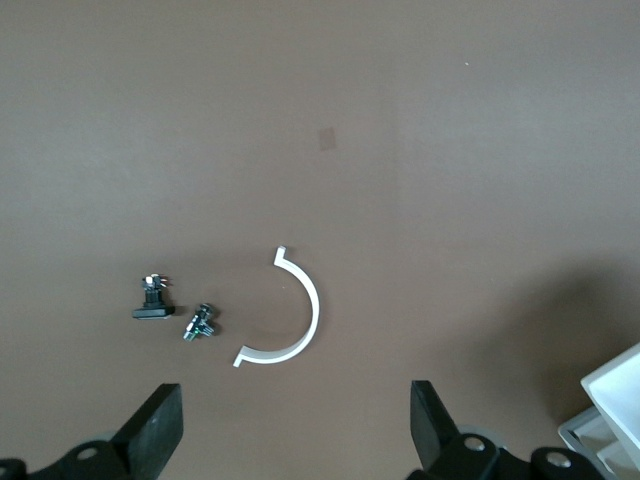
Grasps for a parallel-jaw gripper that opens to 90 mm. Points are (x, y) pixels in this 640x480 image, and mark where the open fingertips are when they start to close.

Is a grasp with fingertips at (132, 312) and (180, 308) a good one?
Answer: Yes

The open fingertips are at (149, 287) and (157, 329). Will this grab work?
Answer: No

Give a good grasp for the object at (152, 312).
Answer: [[127, 309], [184, 306]]

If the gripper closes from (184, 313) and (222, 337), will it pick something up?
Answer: Yes

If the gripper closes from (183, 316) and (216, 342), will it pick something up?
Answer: Yes

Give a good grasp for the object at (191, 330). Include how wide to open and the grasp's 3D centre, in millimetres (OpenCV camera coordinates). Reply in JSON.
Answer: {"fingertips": [[187, 315], [220, 333]], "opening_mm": 57, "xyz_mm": [-180, 121, 584]}

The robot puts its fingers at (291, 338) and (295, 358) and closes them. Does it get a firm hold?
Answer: Yes

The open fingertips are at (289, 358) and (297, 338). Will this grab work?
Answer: No

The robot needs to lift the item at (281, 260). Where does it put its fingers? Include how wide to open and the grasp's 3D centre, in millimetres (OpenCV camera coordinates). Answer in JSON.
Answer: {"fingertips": [[302, 322], [321, 330]], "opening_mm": 30, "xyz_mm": [-16, 123, 580]}

